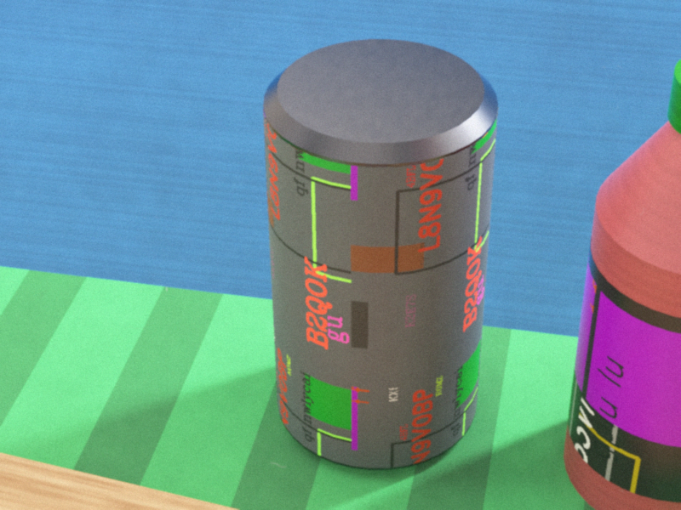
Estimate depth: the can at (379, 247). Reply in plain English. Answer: About 372 millimeters from the camera.
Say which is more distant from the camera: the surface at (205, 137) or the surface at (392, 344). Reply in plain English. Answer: The surface at (205, 137), by depth.
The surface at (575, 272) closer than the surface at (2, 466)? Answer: no
